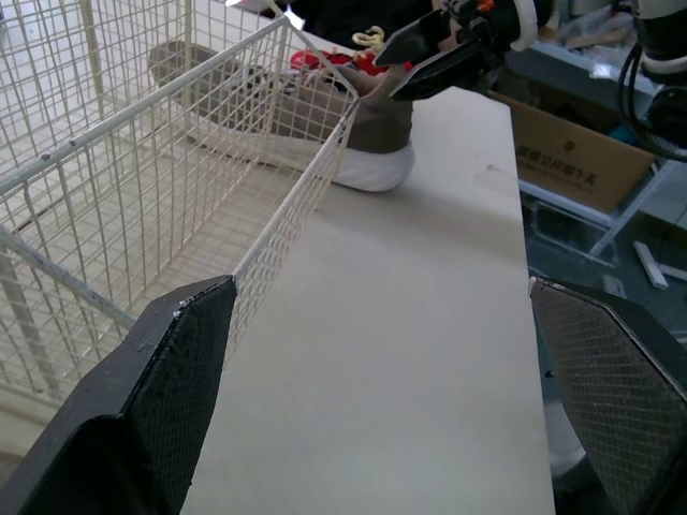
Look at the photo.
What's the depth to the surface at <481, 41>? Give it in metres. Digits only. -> 0.311
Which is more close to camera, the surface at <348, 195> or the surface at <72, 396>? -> surface at <72, 396>
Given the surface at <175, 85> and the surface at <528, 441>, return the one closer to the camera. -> surface at <175, 85>
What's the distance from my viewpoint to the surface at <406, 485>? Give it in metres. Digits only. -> 0.226
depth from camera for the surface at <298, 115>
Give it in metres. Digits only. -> 0.351
